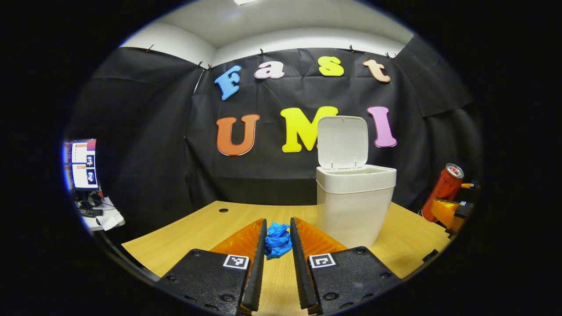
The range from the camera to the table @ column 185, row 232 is 36.2 cm.
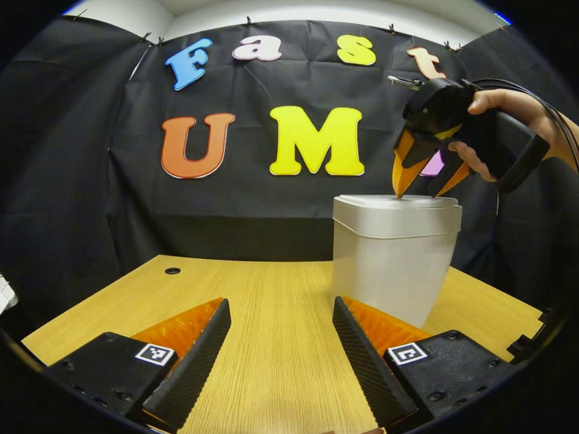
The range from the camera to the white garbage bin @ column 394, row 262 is 26.5 cm.
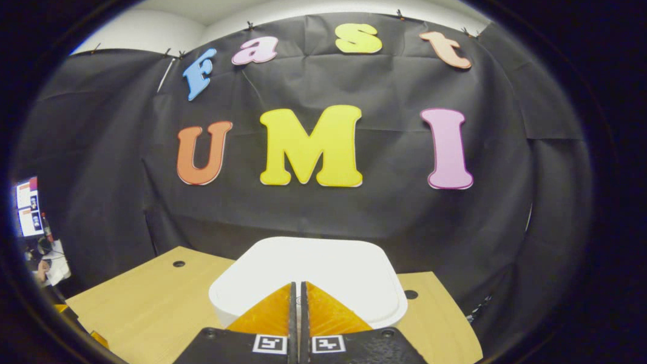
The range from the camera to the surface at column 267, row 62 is 66.8 cm.
